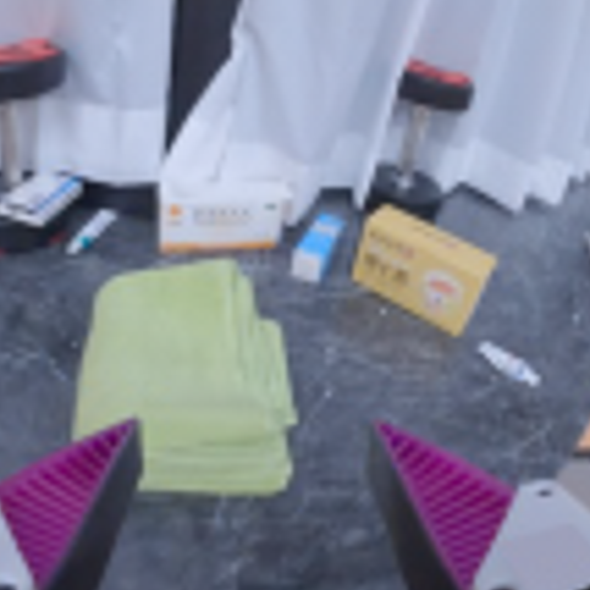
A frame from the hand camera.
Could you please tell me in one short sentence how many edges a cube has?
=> A cube has twelve edges.
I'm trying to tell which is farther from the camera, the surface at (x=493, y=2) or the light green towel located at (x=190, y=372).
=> surface at (x=493, y=2)
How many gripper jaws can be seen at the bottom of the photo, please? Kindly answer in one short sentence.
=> There are two gripper jaws.
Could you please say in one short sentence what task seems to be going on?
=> The gripper seems to be approaching a folded green towel, perhaps to pick it up.
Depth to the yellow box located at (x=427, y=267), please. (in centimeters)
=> 58.8
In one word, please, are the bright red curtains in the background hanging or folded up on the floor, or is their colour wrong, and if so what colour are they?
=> White
